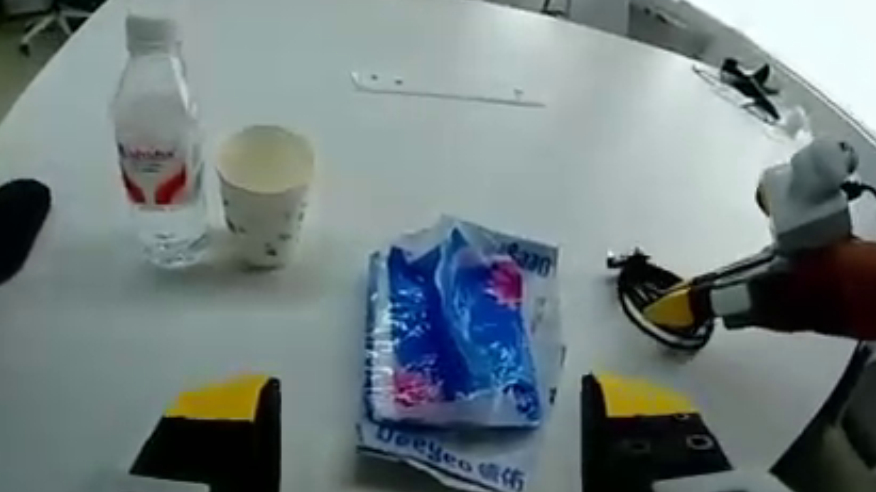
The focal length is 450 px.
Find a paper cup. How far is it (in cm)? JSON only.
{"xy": [263, 160], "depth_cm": 28.8}
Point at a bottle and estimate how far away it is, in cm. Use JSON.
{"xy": [158, 139], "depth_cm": 21.2}
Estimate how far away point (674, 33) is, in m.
2.33
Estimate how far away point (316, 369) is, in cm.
25.2
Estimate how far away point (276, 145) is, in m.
0.29
